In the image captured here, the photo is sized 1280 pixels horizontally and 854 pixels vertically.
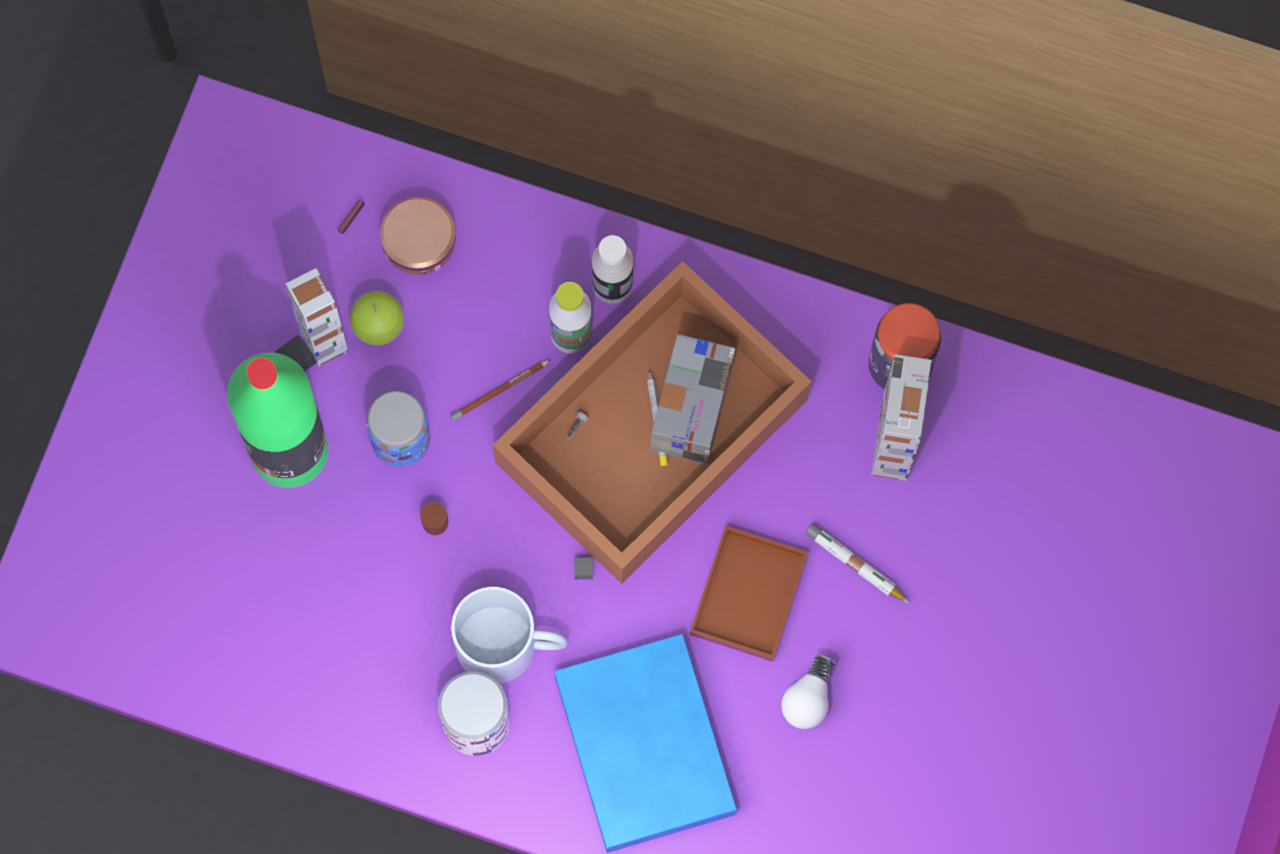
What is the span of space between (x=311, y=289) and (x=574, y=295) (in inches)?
11.30

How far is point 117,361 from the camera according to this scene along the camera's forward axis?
12.413ft

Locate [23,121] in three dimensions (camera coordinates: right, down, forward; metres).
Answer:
(-0.859, -0.426, 4.654)

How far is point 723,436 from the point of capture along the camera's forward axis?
3.763 metres

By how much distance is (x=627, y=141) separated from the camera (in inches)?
174.97

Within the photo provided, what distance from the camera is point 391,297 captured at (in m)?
3.759

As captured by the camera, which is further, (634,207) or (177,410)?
(634,207)

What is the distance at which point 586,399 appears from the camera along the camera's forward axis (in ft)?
12.378

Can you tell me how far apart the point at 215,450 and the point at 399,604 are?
0.901ft

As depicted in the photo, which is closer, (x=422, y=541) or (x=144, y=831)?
(x=422, y=541)

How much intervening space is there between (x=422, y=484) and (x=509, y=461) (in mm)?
124

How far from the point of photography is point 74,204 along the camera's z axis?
462.2cm

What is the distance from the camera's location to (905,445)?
361.4cm

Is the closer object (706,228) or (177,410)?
(177,410)

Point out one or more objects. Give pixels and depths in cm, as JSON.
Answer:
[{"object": "tray", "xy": [748, 593], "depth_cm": 371.5}, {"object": "box", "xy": [692, 399], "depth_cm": 369.1}]

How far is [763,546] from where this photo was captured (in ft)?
12.235

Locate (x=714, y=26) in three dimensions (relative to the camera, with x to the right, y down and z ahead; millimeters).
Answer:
(88, -476, 3966)

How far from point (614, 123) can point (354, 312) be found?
0.756 m
